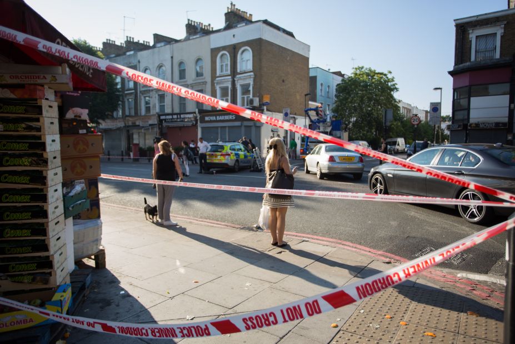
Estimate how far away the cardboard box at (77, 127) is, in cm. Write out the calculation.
Opposite edges: (59, 129), (90, 128)
Physical size ≈ 36.1 cm
Size in pixels = sqrt((90 - 59)^2 + (129 - 128)^2) = 31 px
Focal length ≈ 340 px
Depth = focal length * physical size / size in pixels = 340 * 36.1 / 31 = 395.9 cm
